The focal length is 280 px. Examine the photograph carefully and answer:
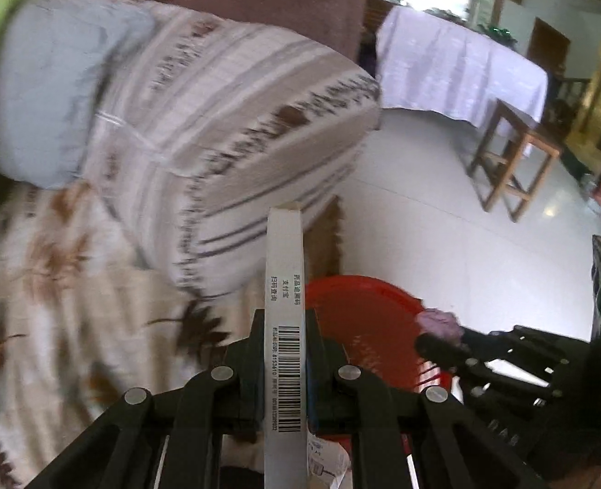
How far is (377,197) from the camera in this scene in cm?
112.5

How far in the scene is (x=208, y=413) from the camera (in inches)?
2.33

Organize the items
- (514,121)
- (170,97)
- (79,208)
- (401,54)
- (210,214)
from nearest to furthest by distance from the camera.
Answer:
(210,214), (170,97), (79,208), (514,121), (401,54)

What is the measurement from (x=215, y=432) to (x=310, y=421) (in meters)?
0.027

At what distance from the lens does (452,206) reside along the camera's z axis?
1152 millimetres

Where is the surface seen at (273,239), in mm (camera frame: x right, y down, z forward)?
(-11, -2, 111)

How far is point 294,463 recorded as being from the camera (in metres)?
0.069

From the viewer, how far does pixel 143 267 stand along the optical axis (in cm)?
29.8

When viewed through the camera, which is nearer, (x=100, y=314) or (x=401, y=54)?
(x=100, y=314)

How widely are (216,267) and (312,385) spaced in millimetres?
187

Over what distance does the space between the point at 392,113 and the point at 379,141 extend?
0.497 metres

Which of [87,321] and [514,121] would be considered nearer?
[87,321]

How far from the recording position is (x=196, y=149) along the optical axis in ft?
0.783

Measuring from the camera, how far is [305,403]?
80 millimetres

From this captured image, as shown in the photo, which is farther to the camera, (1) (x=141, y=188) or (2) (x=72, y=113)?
(2) (x=72, y=113)

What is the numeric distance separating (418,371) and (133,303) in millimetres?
337

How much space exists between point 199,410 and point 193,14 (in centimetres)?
51.2

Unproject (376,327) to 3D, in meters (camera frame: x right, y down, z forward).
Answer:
(0.098, 0.106, 0.343)

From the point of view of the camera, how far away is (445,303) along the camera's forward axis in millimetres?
822

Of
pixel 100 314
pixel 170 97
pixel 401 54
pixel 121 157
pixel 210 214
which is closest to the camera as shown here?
pixel 210 214

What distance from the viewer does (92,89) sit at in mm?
312

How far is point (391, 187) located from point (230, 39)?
3.324 feet

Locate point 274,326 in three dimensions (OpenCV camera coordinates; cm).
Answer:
(-0.9, 2.8, 9.3)
